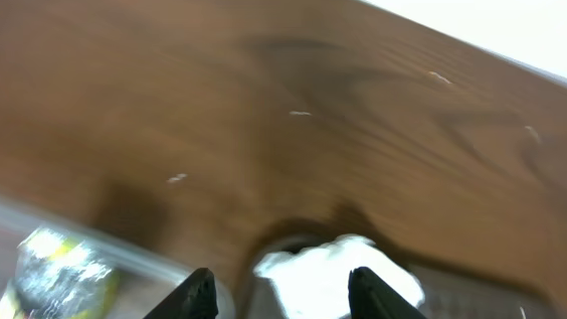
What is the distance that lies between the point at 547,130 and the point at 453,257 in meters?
0.181

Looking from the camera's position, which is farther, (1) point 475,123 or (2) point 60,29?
(1) point 475,123

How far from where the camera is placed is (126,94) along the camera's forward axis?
285 mm

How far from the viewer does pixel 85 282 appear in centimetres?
23.7

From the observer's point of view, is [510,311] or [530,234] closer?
[510,311]

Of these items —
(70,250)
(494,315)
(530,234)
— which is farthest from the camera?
(530,234)

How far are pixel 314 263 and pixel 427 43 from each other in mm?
262

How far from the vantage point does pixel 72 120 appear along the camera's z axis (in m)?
0.271

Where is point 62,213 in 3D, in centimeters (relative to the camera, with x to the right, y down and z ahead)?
(-17.1, 4.2, 25.0)

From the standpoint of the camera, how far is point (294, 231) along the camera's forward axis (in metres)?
0.273

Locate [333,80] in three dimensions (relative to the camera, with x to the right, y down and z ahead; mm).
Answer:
(48, -77, 320)

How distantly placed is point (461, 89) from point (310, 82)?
0.162 metres

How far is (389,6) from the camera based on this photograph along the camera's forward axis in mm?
348

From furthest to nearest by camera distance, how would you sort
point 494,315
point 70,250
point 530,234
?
point 530,234 > point 494,315 > point 70,250

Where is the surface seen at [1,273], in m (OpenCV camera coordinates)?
(-0.204, 0.082, 0.232)

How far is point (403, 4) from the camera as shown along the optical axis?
13.42 inches

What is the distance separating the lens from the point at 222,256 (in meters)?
0.259

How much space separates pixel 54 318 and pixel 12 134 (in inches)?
5.84

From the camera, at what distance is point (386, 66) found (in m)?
0.333

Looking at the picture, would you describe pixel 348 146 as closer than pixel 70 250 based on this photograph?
No

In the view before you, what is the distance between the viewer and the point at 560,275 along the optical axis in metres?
0.299

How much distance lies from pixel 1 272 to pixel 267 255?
19.4 centimetres

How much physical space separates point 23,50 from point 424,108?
1.217ft
